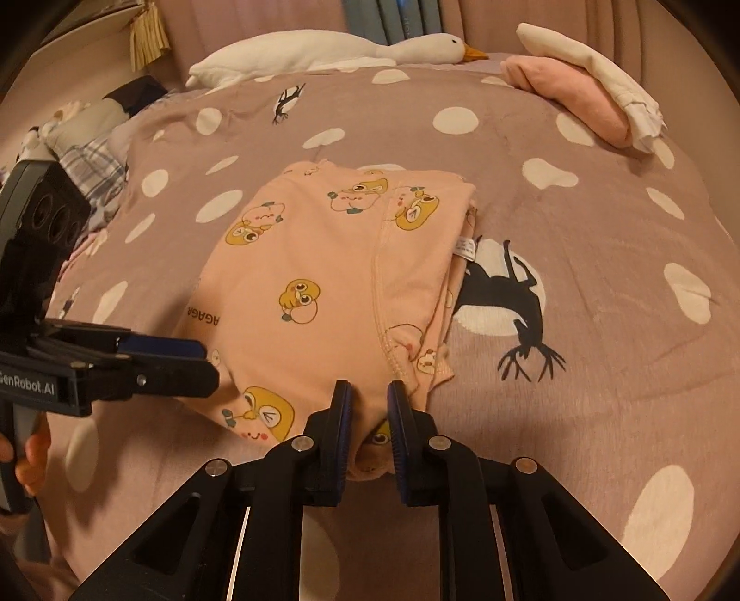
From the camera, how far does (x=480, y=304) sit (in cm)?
15.0

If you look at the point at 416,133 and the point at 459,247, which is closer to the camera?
the point at 459,247

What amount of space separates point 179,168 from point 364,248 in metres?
0.56

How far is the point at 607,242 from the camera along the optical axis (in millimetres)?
164

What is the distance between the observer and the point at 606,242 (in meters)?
0.17

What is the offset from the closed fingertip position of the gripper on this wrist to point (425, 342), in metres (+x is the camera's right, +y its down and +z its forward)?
(0.024, -0.025, 0.000)

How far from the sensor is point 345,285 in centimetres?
14.7

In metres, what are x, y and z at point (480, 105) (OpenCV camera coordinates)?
(0.167, -0.319, 0.318)

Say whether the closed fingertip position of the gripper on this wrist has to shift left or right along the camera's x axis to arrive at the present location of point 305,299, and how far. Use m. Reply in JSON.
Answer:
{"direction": "left", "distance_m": 0.035}

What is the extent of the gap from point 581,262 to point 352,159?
269mm

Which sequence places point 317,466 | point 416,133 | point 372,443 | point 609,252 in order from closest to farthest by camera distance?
1. point 317,466
2. point 372,443
3. point 609,252
4. point 416,133

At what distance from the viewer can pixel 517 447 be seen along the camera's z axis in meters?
0.10

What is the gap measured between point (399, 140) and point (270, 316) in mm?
306

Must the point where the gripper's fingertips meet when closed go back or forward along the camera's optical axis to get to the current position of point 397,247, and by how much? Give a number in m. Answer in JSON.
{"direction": "forward", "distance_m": 0.023}

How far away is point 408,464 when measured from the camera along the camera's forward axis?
0.236 ft

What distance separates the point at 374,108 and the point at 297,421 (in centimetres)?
45.4

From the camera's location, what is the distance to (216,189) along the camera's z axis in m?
0.34

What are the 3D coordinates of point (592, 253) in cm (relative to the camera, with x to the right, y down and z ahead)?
(16.6, -4.7, 16.1)

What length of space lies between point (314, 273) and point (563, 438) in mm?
153

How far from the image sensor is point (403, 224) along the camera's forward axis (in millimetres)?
160

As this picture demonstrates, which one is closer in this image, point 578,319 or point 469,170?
point 578,319

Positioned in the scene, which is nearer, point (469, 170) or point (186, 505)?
point (186, 505)

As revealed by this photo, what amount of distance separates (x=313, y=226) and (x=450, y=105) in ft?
1.12

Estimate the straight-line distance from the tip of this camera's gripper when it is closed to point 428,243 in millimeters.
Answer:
82

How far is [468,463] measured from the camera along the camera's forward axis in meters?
0.07

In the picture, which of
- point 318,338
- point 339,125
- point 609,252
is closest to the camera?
point 318,338

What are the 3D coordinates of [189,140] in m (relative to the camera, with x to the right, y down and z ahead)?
(-0.394, -0.389, 0.445)
